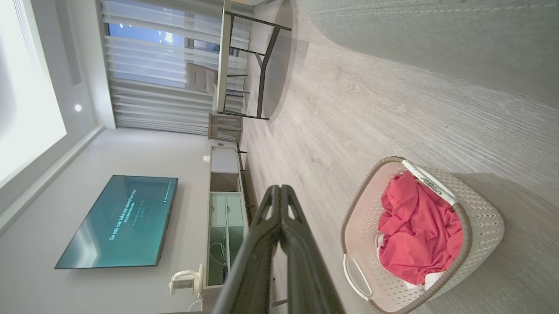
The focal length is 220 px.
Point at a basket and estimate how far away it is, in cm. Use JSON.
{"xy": [379, 287], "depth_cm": 46.0}
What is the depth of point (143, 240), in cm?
209.0
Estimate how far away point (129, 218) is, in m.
2.28
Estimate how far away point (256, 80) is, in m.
2.74
